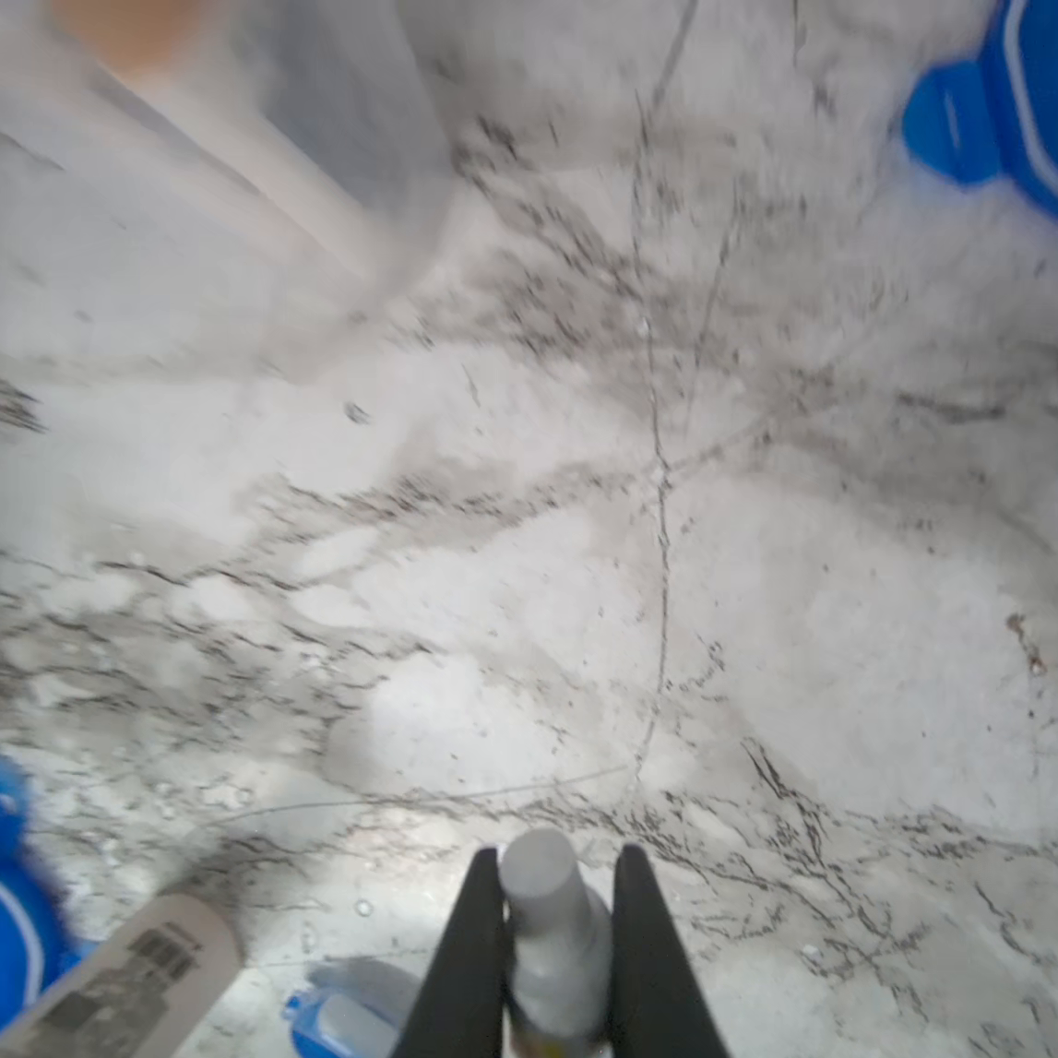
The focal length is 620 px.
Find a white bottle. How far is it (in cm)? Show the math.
Position in the image: (561, 932)
Opposite edges: (511, 968), (611, 960)
Apparent size = sqrt((611 - 511)^2 + (968 - 960)^2) = 100 px
True size: about 1.2 cm
Distance = focal length * true size / apparent size = 620 * 1.2 / 100 = 7.4 cm
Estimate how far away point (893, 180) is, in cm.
18.4
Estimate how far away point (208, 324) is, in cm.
20.7
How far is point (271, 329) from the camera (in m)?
0.205
